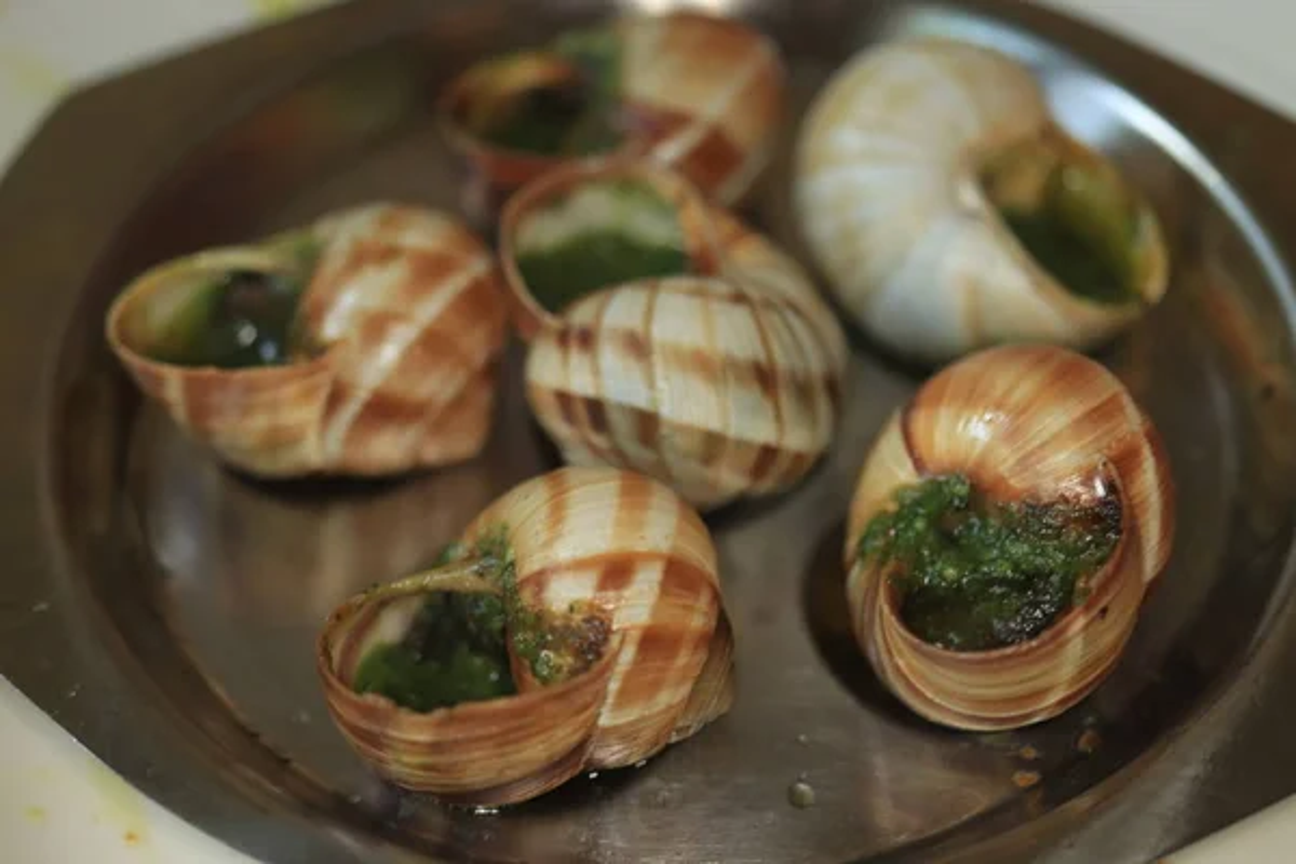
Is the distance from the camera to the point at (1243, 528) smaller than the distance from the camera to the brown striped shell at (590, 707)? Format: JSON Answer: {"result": false}
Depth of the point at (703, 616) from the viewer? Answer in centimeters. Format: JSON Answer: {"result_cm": 18.6}
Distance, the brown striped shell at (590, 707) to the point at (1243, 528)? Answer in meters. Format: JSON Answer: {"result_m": 0.077}
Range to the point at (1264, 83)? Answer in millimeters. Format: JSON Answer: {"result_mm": 251}
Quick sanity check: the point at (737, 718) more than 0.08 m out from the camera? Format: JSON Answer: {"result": true}
